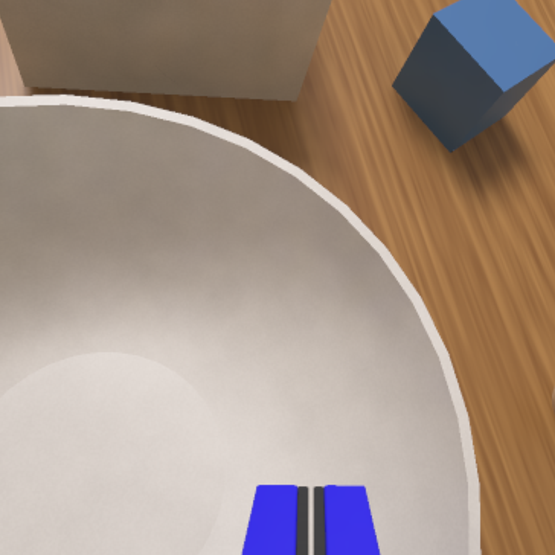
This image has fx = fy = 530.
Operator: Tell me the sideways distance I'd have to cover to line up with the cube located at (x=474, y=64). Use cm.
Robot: right 6.3
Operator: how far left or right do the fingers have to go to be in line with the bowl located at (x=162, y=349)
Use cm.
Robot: left 4.8
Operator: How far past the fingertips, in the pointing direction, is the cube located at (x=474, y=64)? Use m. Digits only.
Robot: 0.130
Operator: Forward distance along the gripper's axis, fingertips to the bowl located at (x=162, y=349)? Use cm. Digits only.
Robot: 5.8
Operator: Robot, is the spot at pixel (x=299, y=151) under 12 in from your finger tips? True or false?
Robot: True.
